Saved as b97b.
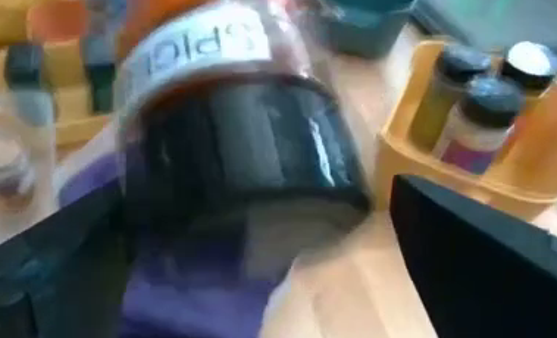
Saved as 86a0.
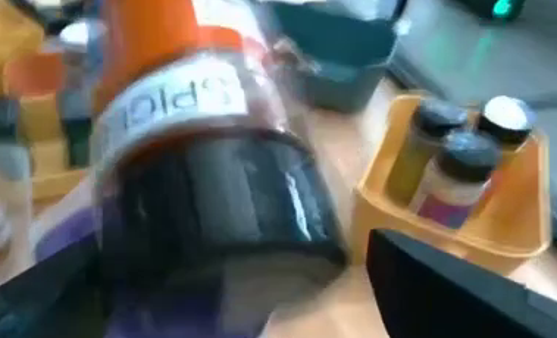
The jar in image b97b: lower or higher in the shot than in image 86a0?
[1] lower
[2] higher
[2] higher

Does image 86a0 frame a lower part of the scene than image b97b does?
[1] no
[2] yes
[1] no

